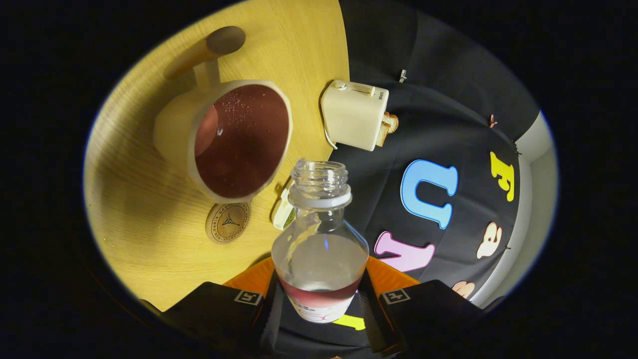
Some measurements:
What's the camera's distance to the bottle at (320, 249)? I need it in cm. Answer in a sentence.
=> In this image, the depth of the bottle at (320, 249) is roughly 8.6 centimeters.
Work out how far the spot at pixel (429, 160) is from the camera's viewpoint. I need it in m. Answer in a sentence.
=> Along the camera's viewing axis, the spot at pixel (429, 160) is 0.621 meters out.
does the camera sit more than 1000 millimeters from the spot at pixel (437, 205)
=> No.
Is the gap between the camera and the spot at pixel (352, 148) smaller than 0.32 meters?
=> No.
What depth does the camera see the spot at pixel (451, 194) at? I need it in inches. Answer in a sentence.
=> The spot at pixel (451, 194) is at a depth of 22.5 inches.
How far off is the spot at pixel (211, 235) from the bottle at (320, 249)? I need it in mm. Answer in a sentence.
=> The Euclidean distance from the bottle at (320, 249) to the spot at pixel (211, 235) measures 180 millimeters.
